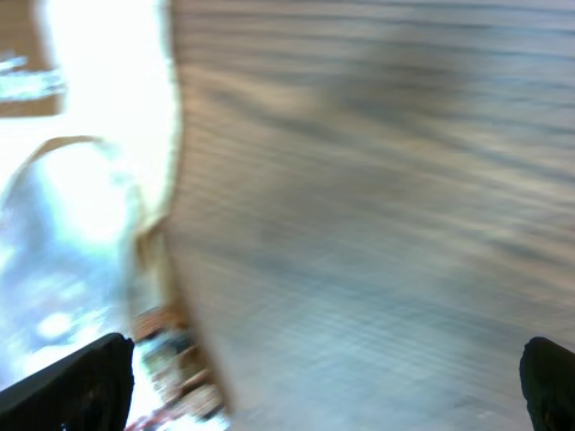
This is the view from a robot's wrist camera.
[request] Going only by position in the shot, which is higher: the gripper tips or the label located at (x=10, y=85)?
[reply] the label located at (x=10, y=85)
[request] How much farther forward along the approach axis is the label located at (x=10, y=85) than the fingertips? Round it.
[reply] about 10 centimeters
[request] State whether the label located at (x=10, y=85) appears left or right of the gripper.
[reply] left
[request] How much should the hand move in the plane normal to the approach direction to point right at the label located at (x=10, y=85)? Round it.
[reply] 14 centimeters left, 5 centimeters up
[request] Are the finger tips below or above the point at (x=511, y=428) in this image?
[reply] above
